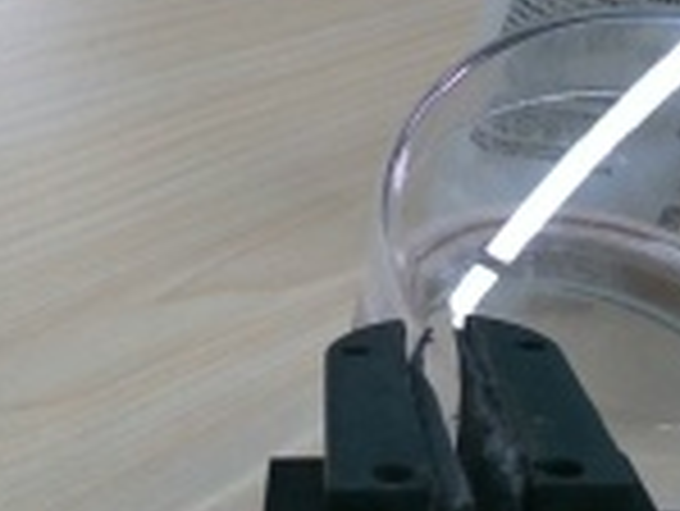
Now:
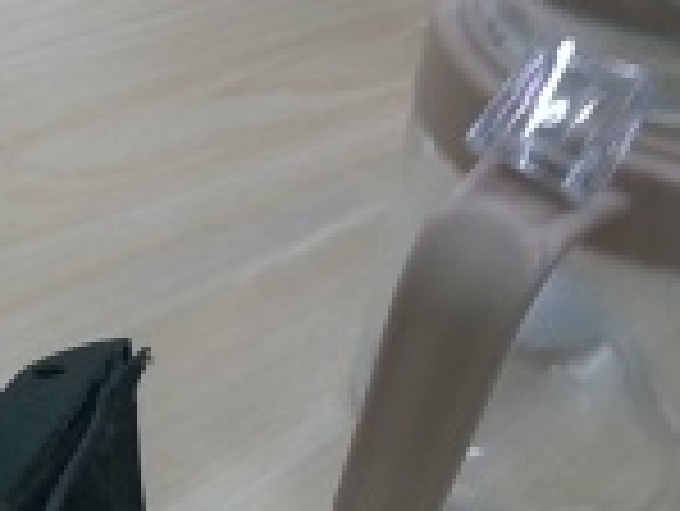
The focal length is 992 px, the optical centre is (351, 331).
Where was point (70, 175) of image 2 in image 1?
[1, 409]
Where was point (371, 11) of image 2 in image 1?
[323, 190]
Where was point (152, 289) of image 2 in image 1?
out of view
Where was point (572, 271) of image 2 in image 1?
out of view
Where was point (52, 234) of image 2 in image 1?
out of view
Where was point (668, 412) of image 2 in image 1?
out of view
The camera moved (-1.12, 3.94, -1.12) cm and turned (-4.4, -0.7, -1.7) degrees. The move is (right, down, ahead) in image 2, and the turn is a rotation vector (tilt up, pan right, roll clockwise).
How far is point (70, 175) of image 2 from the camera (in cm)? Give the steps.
In image 1: (1, 409)
Lens distortion: small
With the camera's turn undone = (1, 409) rotated by (4.4, 0.7, 1.7) degrees = (14, 322)
Disparity in y = 322 - 175 = 147 px
Pixels from centre = 322 - 331 = -9 px
Depth = (focal length * move down - pixels from centre * move ahead) / disparity = (992 * 3.94 - (-9) * (-1.12)) / 147 = (3908.48 - 10.08) / 147 = 3898.4 / 147 = 26.5 cm
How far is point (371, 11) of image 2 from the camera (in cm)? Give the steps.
In image 1: (323, 190)
Lens distortion: small
With the camera's turn undone = (323, 190) rotated by (4.4, 0.7, 1.7) degrees = (340, 111)
Disparity in y = 111 - 11 = 100 px
Pixels from centre = 111 - 331 = -220 px
Depth = (focal length * move down - pixels from centre * move ahead) / disparity = (992 * 3.94 - (-220) * (-1.12)) / 100 = (3908.48 - 246.4) / 100 = 3662.08 / 100 = 36.6 cm
